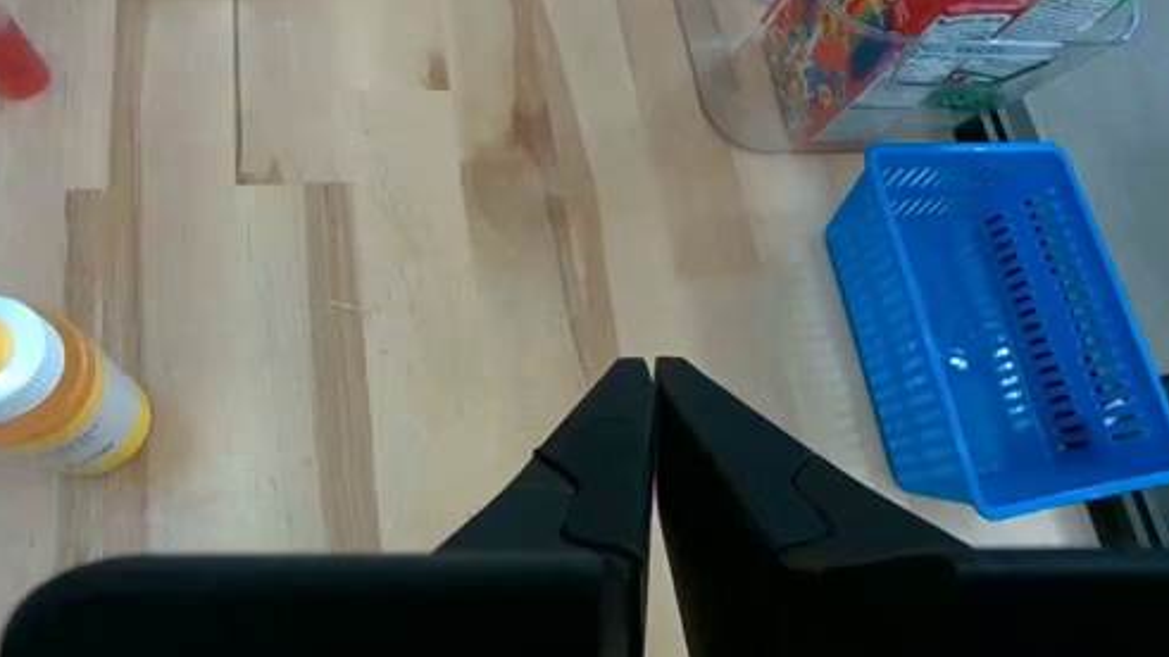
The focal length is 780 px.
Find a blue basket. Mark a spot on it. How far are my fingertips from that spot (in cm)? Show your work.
Where the fingertips would meet: pixel (669, 403), depth ≈ 10.9 cm
Blue basket: pixel (1029, 427), depth ≈ 36.2 cm
Ahead = object depth - fingertip depth = 36.2 - 10.9 = 25.3 cm
Right of the fingertips ≈ 19.4 cm
Down from the fingertips ≈ 5.5 cm
Distance = √(ahead² + right² + down²) = √(25.3² + 19.4² + 5.5²) = 32.4 cm
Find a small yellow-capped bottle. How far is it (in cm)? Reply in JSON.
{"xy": [22, 386], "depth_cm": 17.6}
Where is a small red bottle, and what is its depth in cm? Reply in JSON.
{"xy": [13, 67], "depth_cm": 27.6}
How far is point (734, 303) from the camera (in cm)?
34.6
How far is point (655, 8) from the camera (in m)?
0.396
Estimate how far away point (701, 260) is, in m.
0.348
